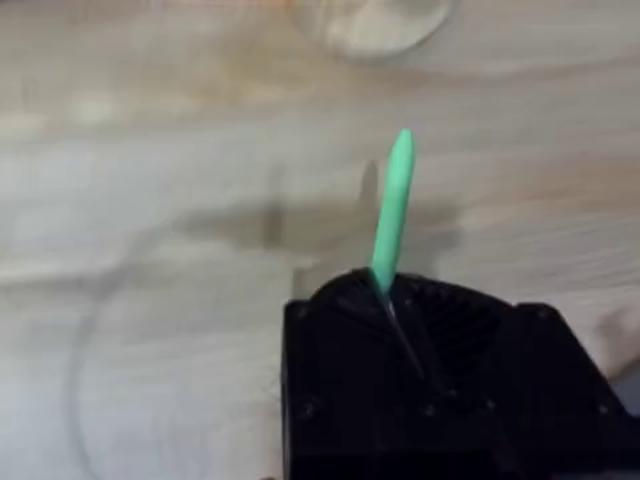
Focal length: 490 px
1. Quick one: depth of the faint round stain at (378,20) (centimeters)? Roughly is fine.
About 31 cm from the camera.
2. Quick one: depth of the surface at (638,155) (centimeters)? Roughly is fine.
About 32 cm from the camera.
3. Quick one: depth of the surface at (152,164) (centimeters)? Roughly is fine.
About 30 cm from the camera.
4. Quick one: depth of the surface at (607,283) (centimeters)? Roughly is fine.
About 31 cm from the camera.
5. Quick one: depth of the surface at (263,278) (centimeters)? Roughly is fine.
About 30 cm from the camera.
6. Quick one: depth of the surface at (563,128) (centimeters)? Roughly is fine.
About 32 cm from the camera.
